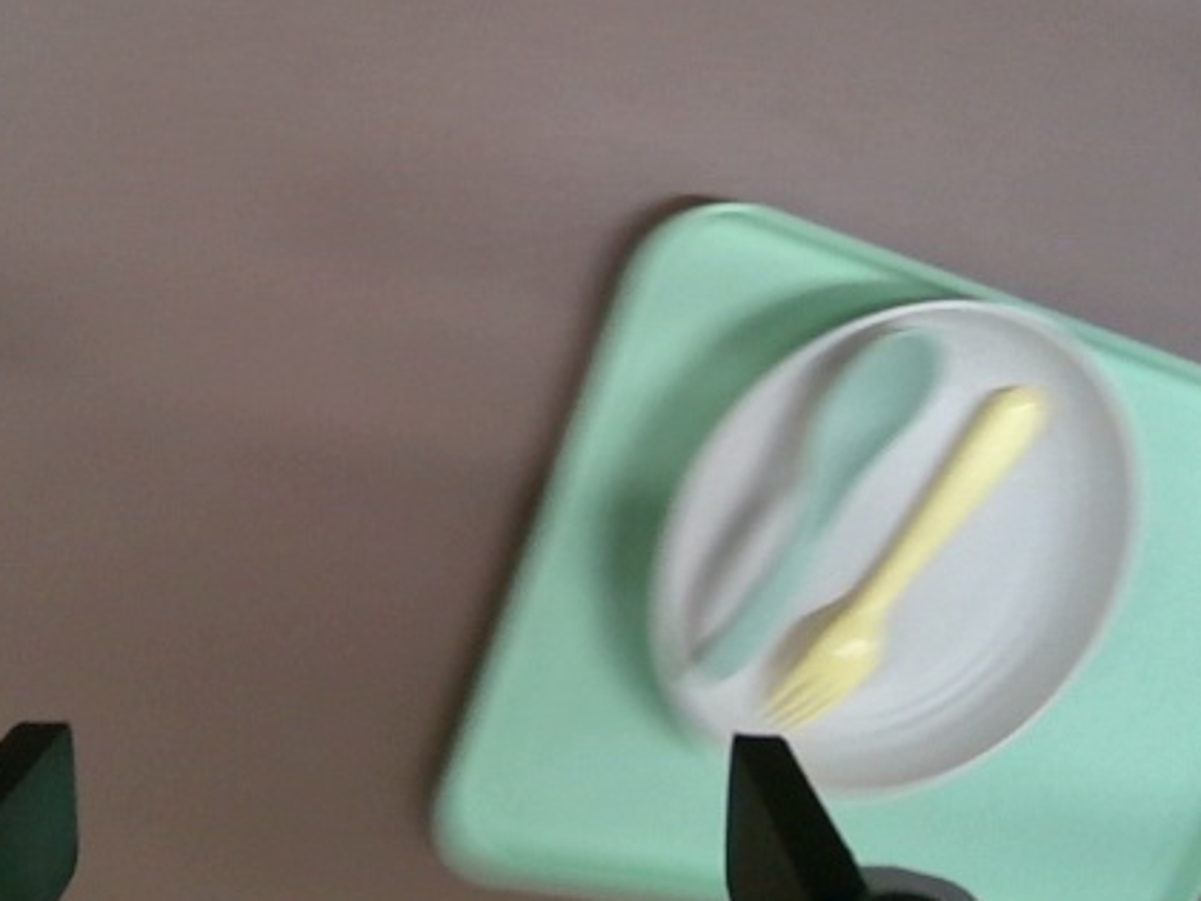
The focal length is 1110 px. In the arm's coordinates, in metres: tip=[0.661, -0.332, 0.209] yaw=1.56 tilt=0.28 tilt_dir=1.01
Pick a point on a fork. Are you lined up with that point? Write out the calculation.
Fork: pixel (913, 550)
Going straight down, the gripper lands at: (288, 425)
Error right in the picture ≈ 0.224 m
Error up in the picture ≈ -0.062 m
Picture right, in the arm's axes = (cos(yaw), sin(yaw)) = (cos(1.56), sin(1.56)) = (0.011, 1.000)
Picture up, in the arm's axes = (-sin(yaw), cos(yaw)) = (-1.000, 0.011)
Move = error right × picture right + error up × picture up = 0.224 × (0.011, 1.000) + (-0.062) × (-1.000, 0.011) = (0.064, 0.223) m
Goal = tip + move = (0.661, -0.332) + (0.064, 0.223) = (0.725, -0.109) m
Distance to move = √(0.064² + 0.223²) = 0.232 m
Lined up (within 0.02 m)? 0.232 ≥ 0.02, so no
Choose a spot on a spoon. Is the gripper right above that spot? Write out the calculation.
Spoon: pixel (822, 493)
Going straight down, the gripper lands at: (288, 425)
Error right in the picture ≈ 0.189 m
Error up in the picture ≈ -0.039 m
Picture right, in the arm's axes = (cos(yaw), sin(yaw)) = (cos(1.56), sin(1.56)) = (0.011, 1.000)
Picture up, in the arm's axes = (-sin(yaw), cos(yaw)) = (-1.000, 0.011)
Move = error right × picture right + error up × picture up = 0.189 × (0.011, 1.000) + (-0.039) × (-1.000, 0.011) = (0.041, 0.189) m
Goal = tip + move = (0.661, -0.332) + (0.041, 0.189) = (0.702, -0.143) m
Distance to move = √(0.041² + 0.189²) = 0.193 m
Lined up (within 0.02 m)? 0.193 ≥ 0.02, so no
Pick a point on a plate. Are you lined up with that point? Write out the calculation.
Plate: pixel (1050, 536)
Going straight down, the gripper lands at: (288, 425)
Error right in the picture ≈ 0.287 m
Error up in the picture ≈ -0.065 m
Picture right, in the arm's axes = (cos(yaw), sin(yaw)) = (cos(1.56), sin(1.56)) = (0.011, 1.000)
Picture up, in the arm's axes = (-sin(yaw), cos(yaw)) = (-1.000, 0.011)
Move = error right × picture right + error up × picture up = 0.287 × (0.011, 1.000) + (-0.065) × (-1.000, 0.011) = (0.068, 0.286) m
Goal = tip + move = (0.661, -0.332) + (0.068, 0.286) = (0.729, -0.046) m
Distance to move = √(0.068² + 0.286²) = 0.294 m
Lined up (within 0.02 m)? 0.294 ≥ 0.02, so no
